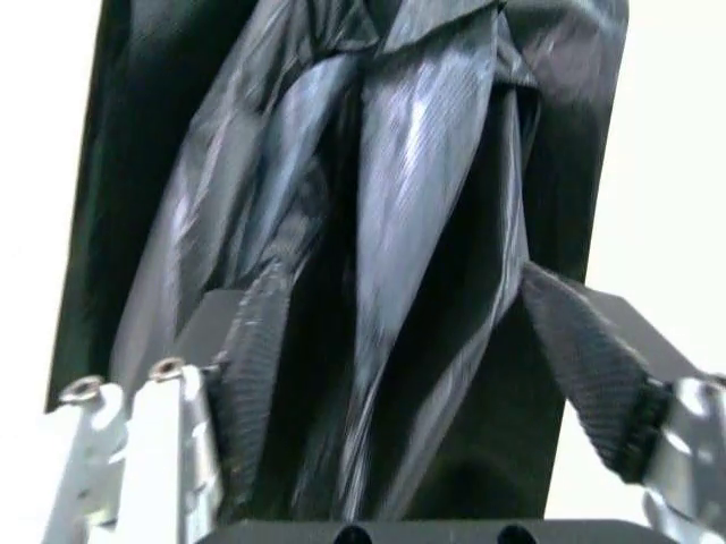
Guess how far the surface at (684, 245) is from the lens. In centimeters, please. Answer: About 23.4 centimeters from the camera.
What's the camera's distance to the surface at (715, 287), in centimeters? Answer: I'd estimate 23.2 centimeters.
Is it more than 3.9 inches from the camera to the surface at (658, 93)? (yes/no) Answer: yes
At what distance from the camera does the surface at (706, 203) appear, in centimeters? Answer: About 23.3 centimeters.
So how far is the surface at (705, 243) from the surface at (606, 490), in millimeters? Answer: I get 136 millimeters.
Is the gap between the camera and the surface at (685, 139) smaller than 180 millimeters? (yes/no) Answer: no
